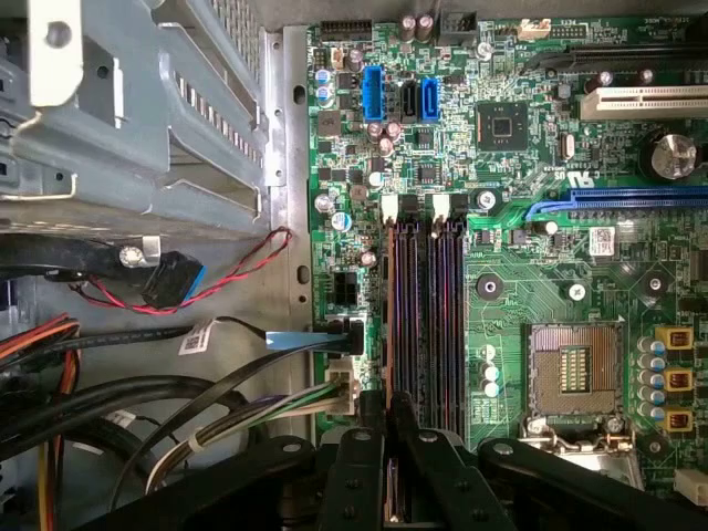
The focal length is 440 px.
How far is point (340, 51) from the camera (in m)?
0.192
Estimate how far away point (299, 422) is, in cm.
20.8
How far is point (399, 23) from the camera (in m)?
0.190
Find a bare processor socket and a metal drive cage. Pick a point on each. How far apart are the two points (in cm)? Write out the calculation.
Bare processor socket: pixel (564, 371), depth ≈ 19.8 cm
Metal drive cage: pixel (143, 122), depth ≈ 8.1 cm
Difference in the image plane ≈ 15.4 cm
Depth difference = 19.8 − 8.1 = 11.7 cm
Total distance = √(difference in the image plane² + depth difference²) = √(15.4² + 11.7²) = 19.3 cm
